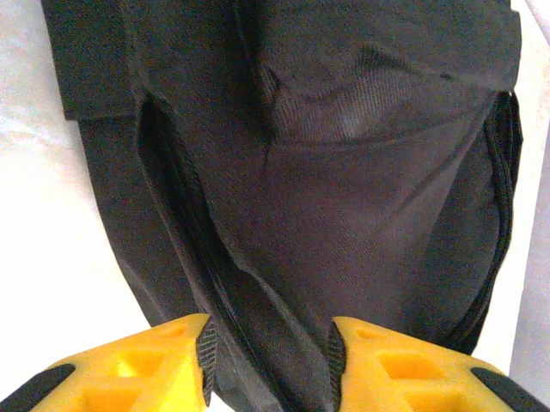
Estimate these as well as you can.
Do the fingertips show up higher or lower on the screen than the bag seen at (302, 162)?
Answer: In the frame, the fingertips appear lower than the bag seen at (302, 162).
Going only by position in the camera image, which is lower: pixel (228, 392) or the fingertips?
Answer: In the camera image, pixel (228, 392) appears lower than the fingertips.
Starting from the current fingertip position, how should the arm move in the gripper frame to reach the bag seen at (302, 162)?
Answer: 1 centimetre right, 3 centimetres up and 4 centimetres forward to reach the bag.
